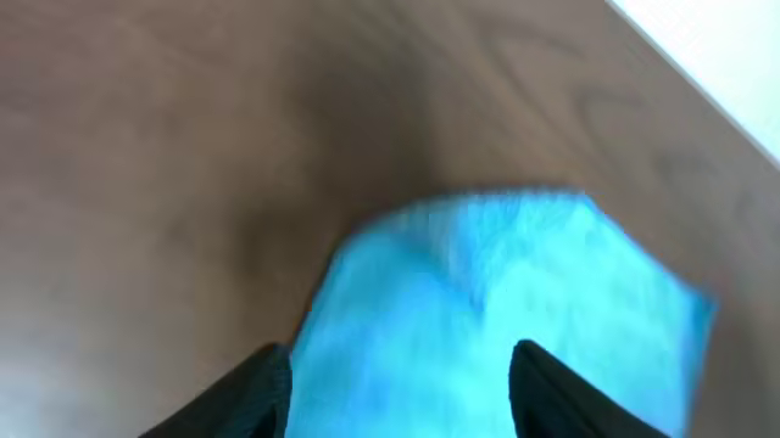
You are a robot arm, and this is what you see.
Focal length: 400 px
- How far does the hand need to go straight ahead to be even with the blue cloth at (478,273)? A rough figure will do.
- 0.11 m ahead.
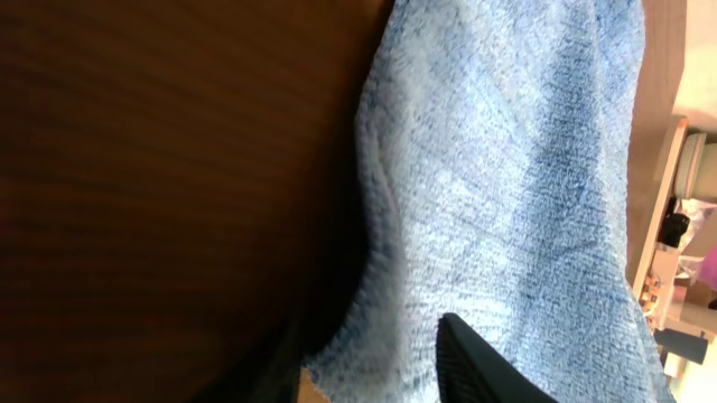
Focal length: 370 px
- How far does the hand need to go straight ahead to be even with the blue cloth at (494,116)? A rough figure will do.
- 0.07 m ahead.
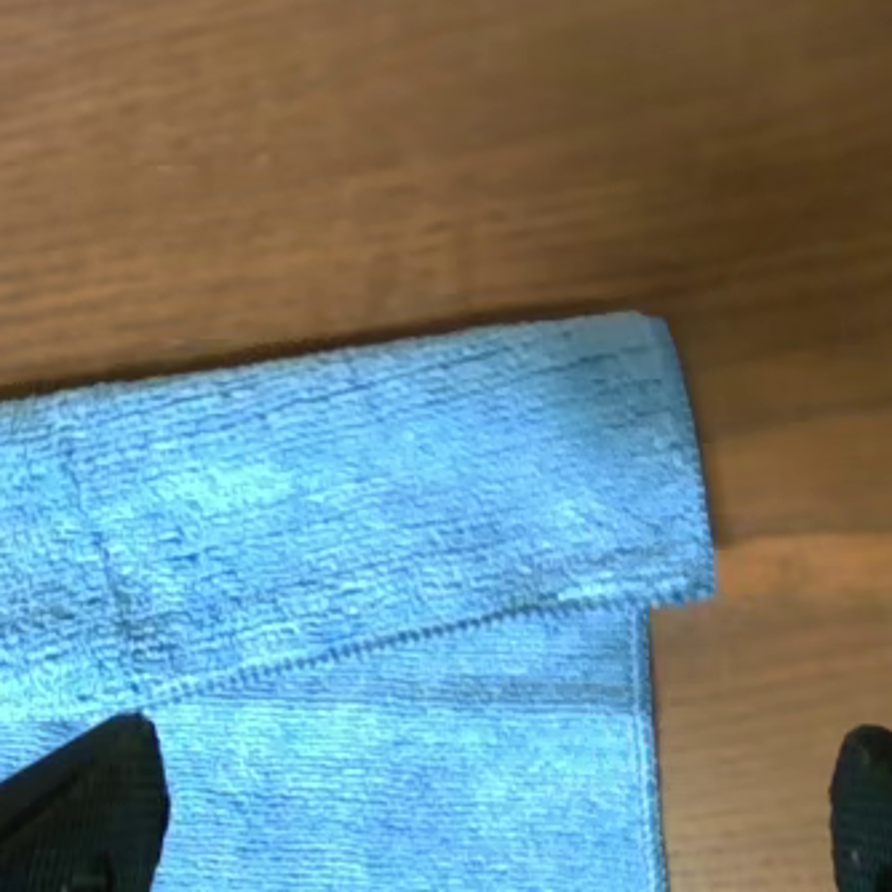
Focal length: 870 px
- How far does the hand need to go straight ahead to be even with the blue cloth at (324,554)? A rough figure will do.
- 0.11 m ahead.
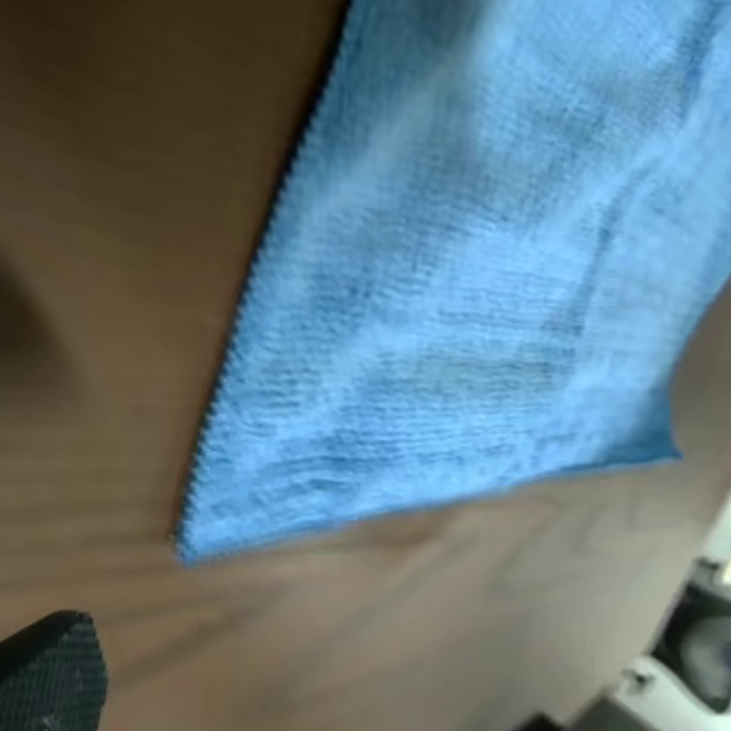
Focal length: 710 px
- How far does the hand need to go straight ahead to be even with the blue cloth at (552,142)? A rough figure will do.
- 0.14 m ahead.
